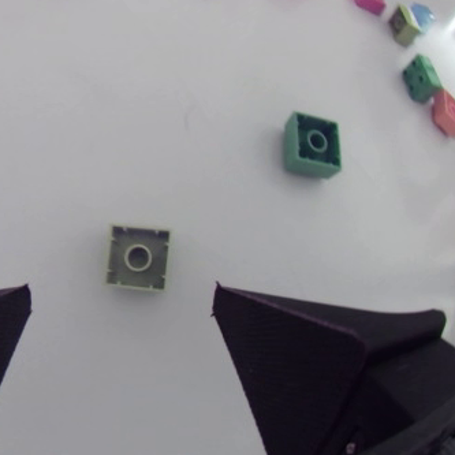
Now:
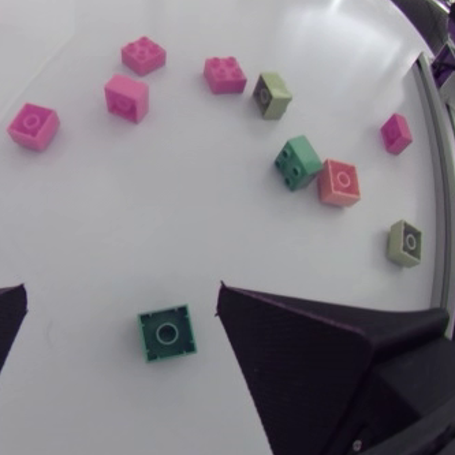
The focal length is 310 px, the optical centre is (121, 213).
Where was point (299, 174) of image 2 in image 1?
[424, 83]
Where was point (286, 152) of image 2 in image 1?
[415, 62]
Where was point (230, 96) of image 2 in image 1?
[369, 13]
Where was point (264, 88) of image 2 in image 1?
[400, 16]
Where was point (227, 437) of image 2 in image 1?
[332, 300]
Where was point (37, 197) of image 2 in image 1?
[197, 9]
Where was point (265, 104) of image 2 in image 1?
[398, 29]
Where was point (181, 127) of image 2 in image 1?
[330, 12]
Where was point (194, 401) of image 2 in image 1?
[314, 238]
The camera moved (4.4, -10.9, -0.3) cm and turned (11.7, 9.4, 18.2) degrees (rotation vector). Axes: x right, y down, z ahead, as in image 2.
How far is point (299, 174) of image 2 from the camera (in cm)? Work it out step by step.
In image 1: (424, 83)
Lens distortion: too large to triangulate
Depth ≈ 20.3 cm
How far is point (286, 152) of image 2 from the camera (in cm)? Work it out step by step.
In image 1: (415, 62)
Lens distortion: too large to triangulate
Depth ≈ 20.9 cm
